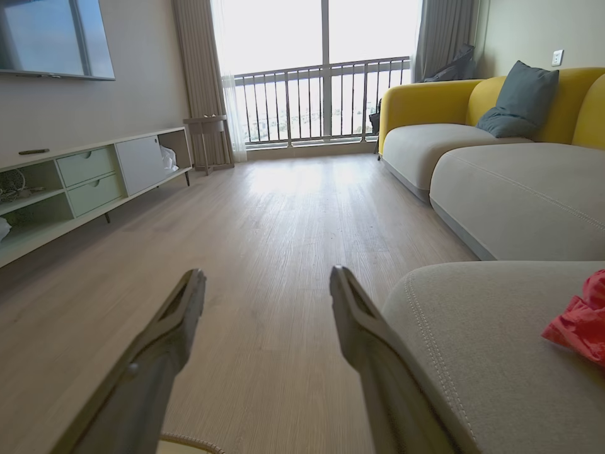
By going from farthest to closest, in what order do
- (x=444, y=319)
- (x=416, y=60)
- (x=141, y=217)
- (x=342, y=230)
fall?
1. (x=416, y=60)
2. (x=141, y=217)
3. (x=342, y=230)
4. (x=444, y=319)

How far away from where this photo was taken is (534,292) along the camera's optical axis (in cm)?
40.7

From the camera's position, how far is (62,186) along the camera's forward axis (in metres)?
1.237

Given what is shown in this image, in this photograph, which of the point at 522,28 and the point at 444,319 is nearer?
the point at 444,319

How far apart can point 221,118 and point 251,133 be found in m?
0.625

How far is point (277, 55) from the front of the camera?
10.503ft

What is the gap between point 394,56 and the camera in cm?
317.9

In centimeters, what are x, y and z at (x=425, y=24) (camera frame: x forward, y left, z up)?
(291.9, -111.1, 183.3)

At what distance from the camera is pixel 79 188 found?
133.1cm

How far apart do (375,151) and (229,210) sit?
193.3 cm

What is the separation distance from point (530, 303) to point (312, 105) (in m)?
3.303

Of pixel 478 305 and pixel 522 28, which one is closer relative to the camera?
pixel 478 305

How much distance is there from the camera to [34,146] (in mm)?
1414

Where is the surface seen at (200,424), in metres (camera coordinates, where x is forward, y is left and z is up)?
(0.616, 0.208, -0.407)

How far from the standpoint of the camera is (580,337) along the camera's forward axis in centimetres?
29.7

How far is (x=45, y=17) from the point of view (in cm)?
139.8

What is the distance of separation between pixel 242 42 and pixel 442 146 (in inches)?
100.27

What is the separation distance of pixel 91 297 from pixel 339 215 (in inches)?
46.49

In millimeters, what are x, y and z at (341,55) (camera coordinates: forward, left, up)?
(3210, -390, 1742)

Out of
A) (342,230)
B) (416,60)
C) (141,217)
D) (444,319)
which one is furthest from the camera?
(416,60)

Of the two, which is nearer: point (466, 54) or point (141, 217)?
point (141, 217)

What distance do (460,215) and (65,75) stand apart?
2066 millimetres

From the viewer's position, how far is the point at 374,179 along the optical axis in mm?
2290
